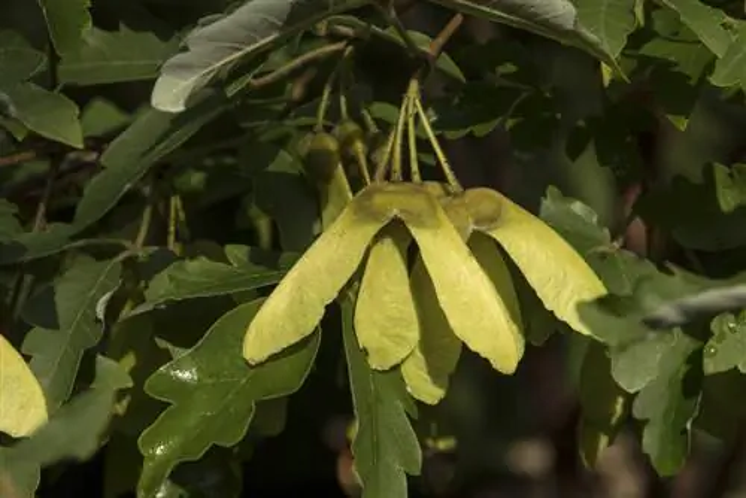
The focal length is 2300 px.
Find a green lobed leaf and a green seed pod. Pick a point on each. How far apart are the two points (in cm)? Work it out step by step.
Green lobed leaf: at (215, 278), depth ~ 41.0 cm
Green seed pod: at (320, 155), depth ~ 43.1 cm
Offset across the image ~ 2.9 cm
Depth offset = 43.1 - 41.0 = 2.1 cm
Total distance = sqrt(offset across the image**2 + depth offset**2) = sqrt(2.9**2 + 2.1**2) = 3.6 cm
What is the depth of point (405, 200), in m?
0.39
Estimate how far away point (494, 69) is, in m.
0.47
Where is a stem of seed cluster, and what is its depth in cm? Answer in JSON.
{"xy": [437, 148], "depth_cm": 40.2}
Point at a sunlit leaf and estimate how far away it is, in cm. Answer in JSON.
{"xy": [67, 325], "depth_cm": 42.4}
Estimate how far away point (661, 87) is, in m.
0.43
